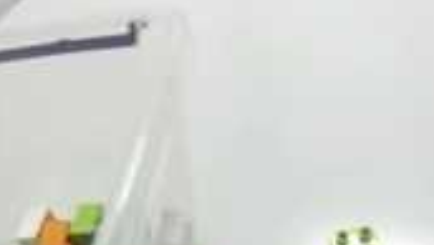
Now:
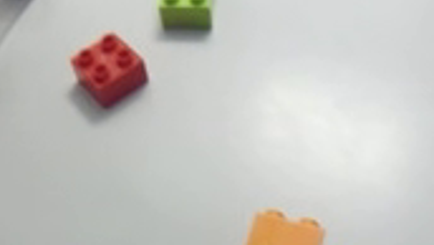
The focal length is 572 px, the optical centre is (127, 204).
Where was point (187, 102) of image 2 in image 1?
out of view
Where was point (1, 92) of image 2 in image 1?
out of view
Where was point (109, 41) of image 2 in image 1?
out of view
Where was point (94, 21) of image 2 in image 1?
out of view
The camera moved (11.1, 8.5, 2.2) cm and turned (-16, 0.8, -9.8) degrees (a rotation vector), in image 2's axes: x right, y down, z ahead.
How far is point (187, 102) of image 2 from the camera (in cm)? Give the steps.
In image 1: out of view, so can't triangulate
Depth ≈ 31.7 cm
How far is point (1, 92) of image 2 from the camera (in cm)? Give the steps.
In image 1: out of view, so can't triangulate
Depth ≈ 34.8 cm
